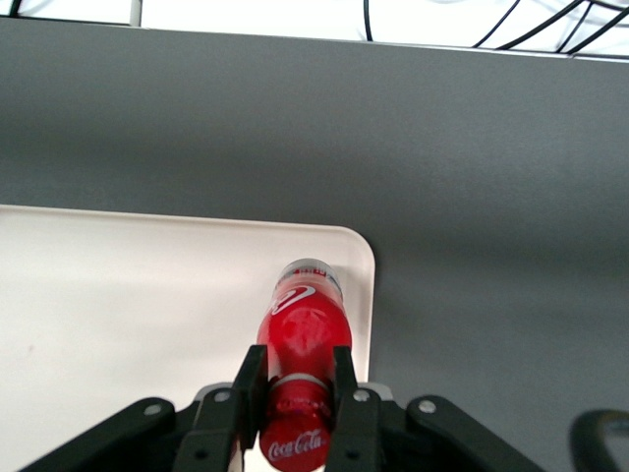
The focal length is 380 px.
**Question:** Distance between the coke bottle located at x=303, y=339 and the spot at pixel x=438, y=152 please
**Answer:** A straight line from the coke bottle located at x=303, y=339 to the spot at pixel x=438, y=152 would be 10.0 inches long.

**Question:** Camera distance of the spot at pixel x=512, y=345?
**Answer:** The spot at pixel x=512, y=345 lies at roughly 13.7 inches from the camera.

**Question:** For this image, determine the depth of the coke bottle located at x=303, y=339.
**Answer:** From the look of it, the coke bottle located at x=303, y=339 is 6.6 inches from the camera.

**Question:** How much distance separates the camera from the spot at pixel x=175, y=19?
**Answer:** The depth of the spot at pixel x=175, y=19 is 14.2 inches.

**Question:** Please identify which of the spot at pixel x=438, y=152 and the spot at pixel x=329, y=270 is nearest the camera.
**Answer:** When the spot at pixel x=438, y=152 and the spot at pixel x=329, y=270 are compared by distance to the camera, the closer is the spot at pixel x=329, y=270.

**Question:** Say the depth of the spot at pixel x=325, y=120.
**Answer:** The camera's distance to the spot at pixel x=325, y=120 comes out to 14.0 inches.

**Question:** Estimate the depth separation of the spot at pixel x=546, y=447 relative to the spot at pixel x=161, y=411.
**Answer:** Taking the spot at pixel x=161, y=411 as the reference, the spot at pixel x=546, y=447 is farther away by 9.4 inches.

**Question:** How far off is the spot at pixel x=175, y=19 from the spot at pixel x=161, y=411?
**Answer:** The segment joining the spot at pixel x=161, y=411 and the spot at pixel x=175, y=19 has a length of 14.8 inches.

